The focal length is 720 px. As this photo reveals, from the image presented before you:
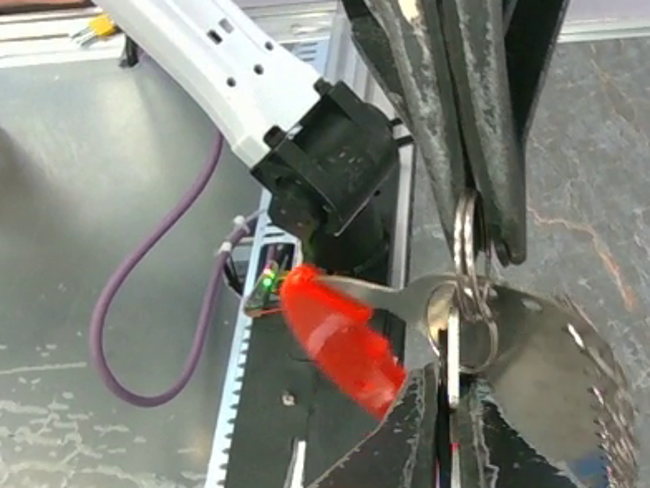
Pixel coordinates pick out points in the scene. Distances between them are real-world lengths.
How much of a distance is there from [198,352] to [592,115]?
377 mm

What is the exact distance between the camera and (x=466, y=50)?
0.116 m

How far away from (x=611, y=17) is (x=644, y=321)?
0.336m

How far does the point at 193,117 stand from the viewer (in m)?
0.714

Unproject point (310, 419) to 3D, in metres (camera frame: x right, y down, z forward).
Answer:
(-0.008, 0.122, 0.500)

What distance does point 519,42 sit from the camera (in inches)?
6.05

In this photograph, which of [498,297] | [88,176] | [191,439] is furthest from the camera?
[88,176]

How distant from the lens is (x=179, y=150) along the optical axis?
0.693 meters

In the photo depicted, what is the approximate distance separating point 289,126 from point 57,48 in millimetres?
468

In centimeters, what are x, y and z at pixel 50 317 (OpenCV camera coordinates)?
(-21.4, 6.1, 61.6)

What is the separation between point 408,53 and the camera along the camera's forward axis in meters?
0.118

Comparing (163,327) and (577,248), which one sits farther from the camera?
(163,327)

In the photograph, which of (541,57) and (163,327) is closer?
(541,57)

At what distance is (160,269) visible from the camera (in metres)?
0.617

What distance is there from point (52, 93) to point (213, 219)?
0.262m

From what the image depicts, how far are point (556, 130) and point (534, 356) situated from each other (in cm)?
49.3

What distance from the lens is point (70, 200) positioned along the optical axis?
0.689 meters

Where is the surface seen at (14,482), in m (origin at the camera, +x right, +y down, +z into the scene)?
(-0.214, 0.168, 0.536)

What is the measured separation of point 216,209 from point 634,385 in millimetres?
371

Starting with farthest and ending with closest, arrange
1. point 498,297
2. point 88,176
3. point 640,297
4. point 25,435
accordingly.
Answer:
point 88,176 → point 25,435 → point 640,297 → point 498,297

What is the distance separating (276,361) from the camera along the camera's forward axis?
53.5 centimetres

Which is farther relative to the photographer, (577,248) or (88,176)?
(88,176)

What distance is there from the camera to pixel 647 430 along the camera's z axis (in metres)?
0.432
